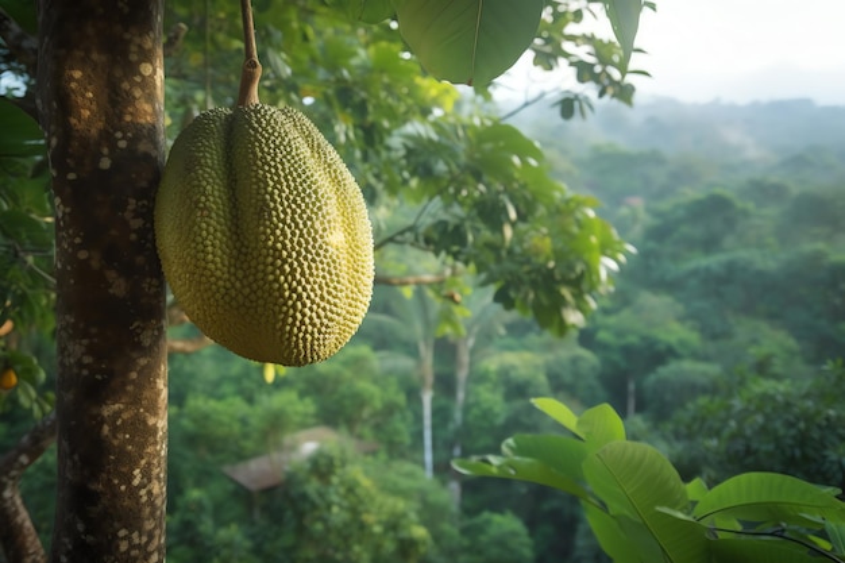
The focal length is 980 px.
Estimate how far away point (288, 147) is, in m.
1.158
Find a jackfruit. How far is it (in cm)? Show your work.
Position in the image: (263, 234)
Edges: (215, 110), (315, 361)
Size in the image = sqrt((315 - 215)**2 + (361 - 110)**2) = 270 px
Real size ~ 31.2 cm
Distance = focal length * real size / size in the image = 980 * 31.2 / 270 = 113.2 cm
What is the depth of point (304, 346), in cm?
113.8
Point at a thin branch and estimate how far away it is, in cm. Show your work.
Position in the image: (413, 278)
Edges: (375, 281), (451, 274)
Size in the image = sqrt((451 - 375)**2 + (281 - 274)**2) = 76 px
Real size ~ 19.0 cm
Distance = focal length * real size / size in the image = 980 * 19.0 / 76 = 245.0 cm
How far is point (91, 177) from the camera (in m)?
1.099
